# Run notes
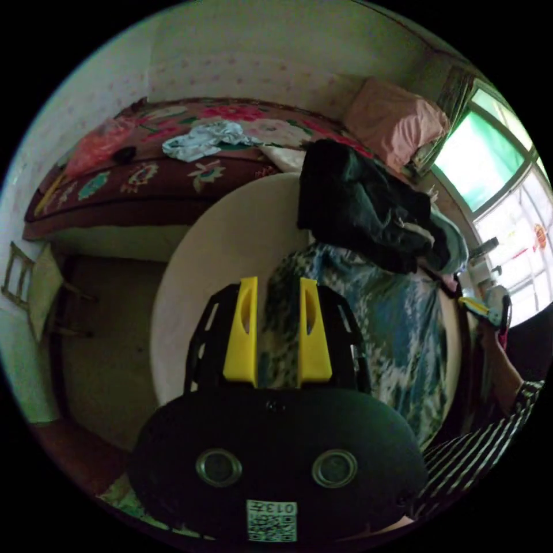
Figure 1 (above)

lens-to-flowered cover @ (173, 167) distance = 43.7 centimeters.
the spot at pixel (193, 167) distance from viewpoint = 45.4 centimeters.
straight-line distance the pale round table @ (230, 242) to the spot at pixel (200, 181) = 31.1 centimeters.
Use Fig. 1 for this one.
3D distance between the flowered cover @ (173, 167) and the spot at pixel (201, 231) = 39.8 centimeters.
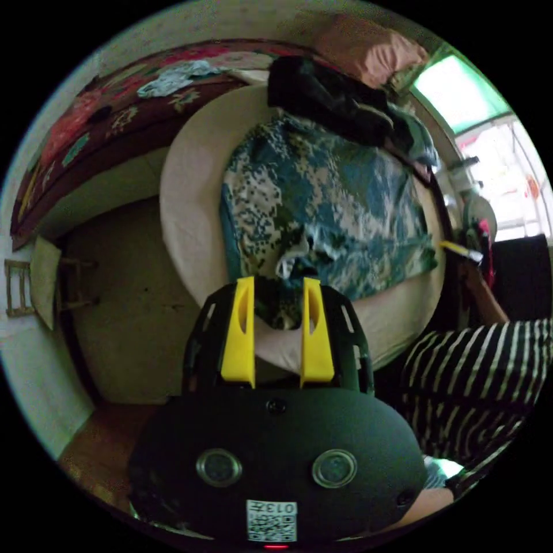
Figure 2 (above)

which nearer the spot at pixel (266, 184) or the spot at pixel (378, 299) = The spot at pixel (266, 184).
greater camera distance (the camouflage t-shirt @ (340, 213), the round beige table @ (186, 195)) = The camouflage t-shirt.
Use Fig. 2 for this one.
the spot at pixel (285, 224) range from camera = 30.2 centimeters.
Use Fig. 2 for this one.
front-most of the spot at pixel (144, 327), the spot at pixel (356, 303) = The spot at pixel (356, 303).
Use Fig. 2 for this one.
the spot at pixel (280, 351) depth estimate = 30.0 centimeters.
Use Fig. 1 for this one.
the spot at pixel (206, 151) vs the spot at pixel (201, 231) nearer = The spot at pixel (201, 231).
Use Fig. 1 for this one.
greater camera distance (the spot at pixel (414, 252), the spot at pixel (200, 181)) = The spot at pixel (200, 181).
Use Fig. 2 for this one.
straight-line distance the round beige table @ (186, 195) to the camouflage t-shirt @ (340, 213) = 32.6 centimeters.
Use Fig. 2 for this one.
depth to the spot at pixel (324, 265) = 31.9 centimeters.
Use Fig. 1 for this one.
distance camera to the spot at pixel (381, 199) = 29.3 centimeters.
